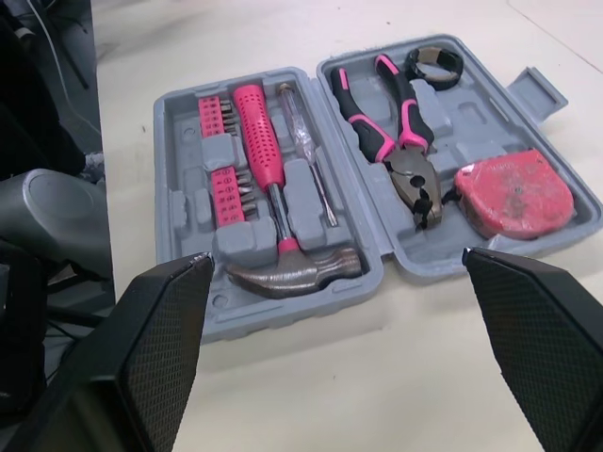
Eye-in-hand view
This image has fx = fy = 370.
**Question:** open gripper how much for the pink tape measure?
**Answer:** About 5.8 cm

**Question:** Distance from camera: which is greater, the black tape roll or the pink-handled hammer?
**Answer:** The black tape roll

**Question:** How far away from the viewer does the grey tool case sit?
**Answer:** About 25.5 cm

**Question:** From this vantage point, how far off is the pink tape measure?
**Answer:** About 21.1 cm

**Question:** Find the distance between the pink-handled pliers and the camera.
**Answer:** About 25.1 cm

